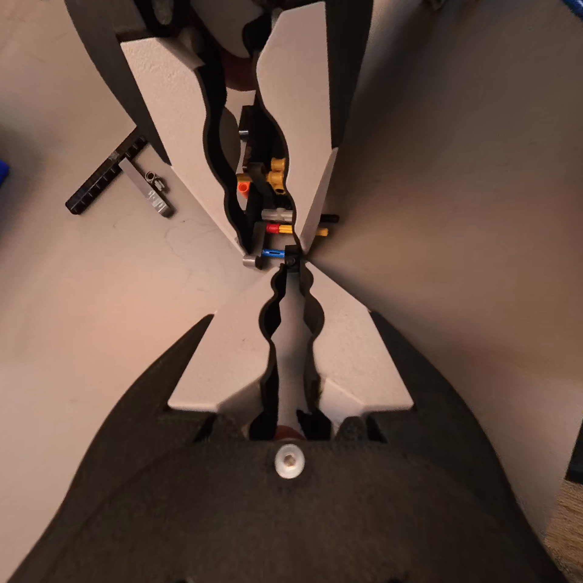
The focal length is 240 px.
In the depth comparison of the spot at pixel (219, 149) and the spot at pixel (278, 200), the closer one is the spot at pixel (219, 149).
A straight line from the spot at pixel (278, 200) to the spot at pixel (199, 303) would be 8.6cm long.
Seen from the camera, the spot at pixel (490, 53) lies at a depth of 15.4cm.
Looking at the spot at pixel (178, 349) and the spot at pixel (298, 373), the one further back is the spot at pixel (298, 373).
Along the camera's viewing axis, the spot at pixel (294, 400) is 15.0cm out.
